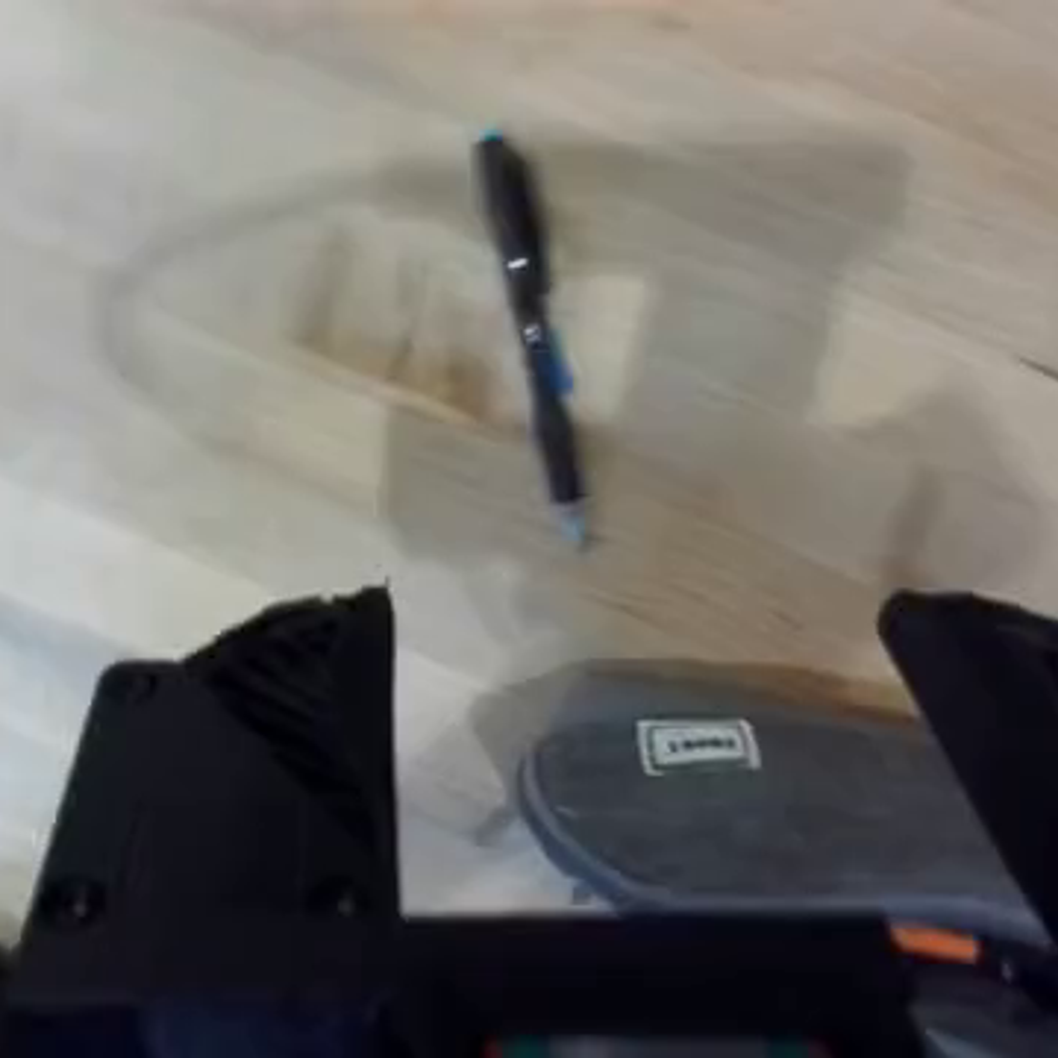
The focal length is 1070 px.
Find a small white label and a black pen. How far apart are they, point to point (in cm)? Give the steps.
Small white label: at (680, 745), depth: about 36.1 cm
Black pen: at (509, 189), depth: about 36.3 cm
Difference across the image: about 19.6 cm
Depth difference = 36.3 - 36.1 = 0.2 cm
Total distance = sqrt(difference across the image^2 + depth difference^2) = sqrt(19.6^2 + 0.2^2) = 19.6 cm
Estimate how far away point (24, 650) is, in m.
0.42
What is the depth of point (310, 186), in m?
0.38
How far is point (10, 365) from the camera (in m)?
0.40
